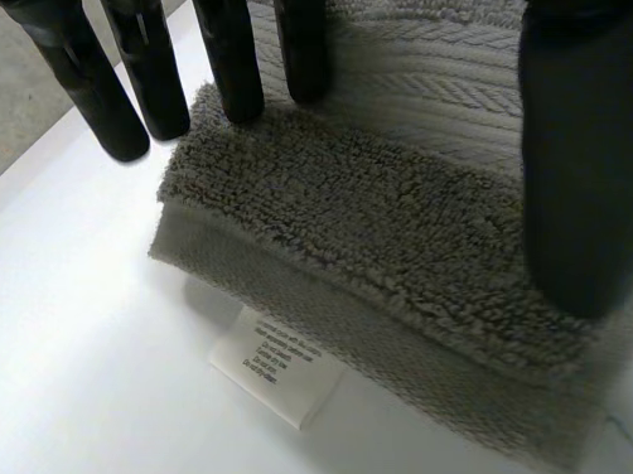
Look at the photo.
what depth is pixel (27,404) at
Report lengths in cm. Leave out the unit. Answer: 19.4
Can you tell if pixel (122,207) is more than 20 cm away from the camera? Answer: Yes.
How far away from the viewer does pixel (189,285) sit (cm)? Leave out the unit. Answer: 18.8
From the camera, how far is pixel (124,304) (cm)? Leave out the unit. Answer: 20.3
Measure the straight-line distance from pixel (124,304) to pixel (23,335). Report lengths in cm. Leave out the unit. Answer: 7.4
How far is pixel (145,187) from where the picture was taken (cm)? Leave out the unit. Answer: 27.2
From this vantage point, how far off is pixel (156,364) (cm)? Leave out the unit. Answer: 16.7
